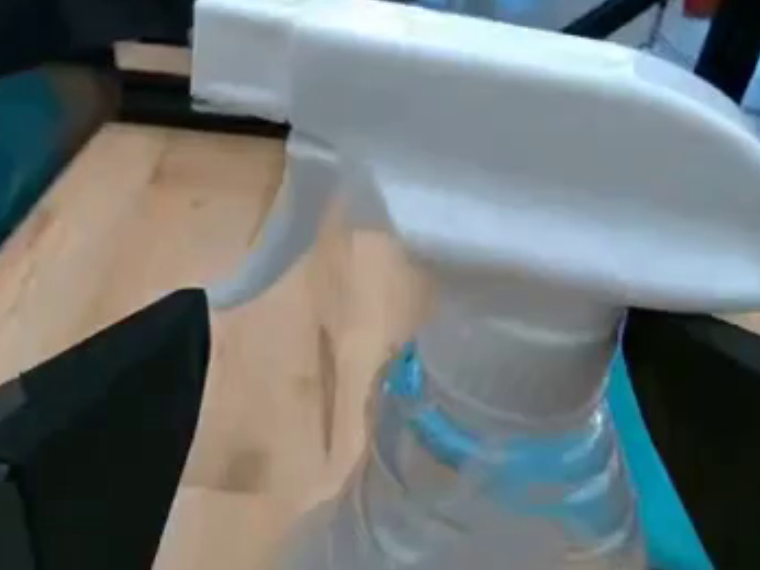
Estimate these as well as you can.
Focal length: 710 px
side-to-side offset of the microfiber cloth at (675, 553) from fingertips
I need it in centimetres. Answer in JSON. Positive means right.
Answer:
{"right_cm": 13.6}
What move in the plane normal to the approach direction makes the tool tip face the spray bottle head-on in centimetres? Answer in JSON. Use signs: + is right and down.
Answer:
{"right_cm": 1.7, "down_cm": -2.7}
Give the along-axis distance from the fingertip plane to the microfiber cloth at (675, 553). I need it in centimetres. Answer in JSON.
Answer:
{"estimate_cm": 15.4}
